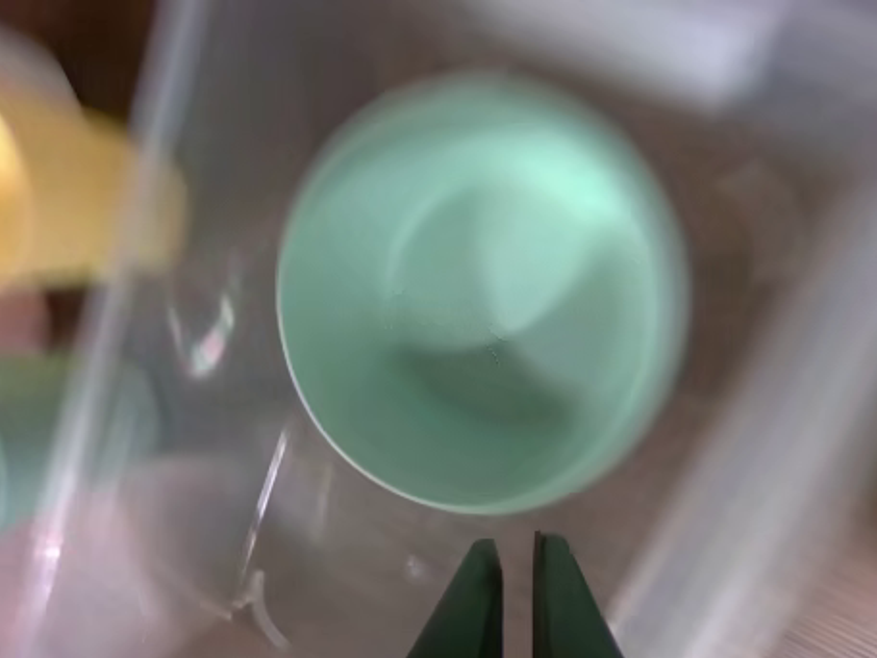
What do the fingertips have to move, sideways, up/down and forward/back, to reach the container located at (856, 151)? In metres, please.

right 0.113, up 0.045, forward 0.136

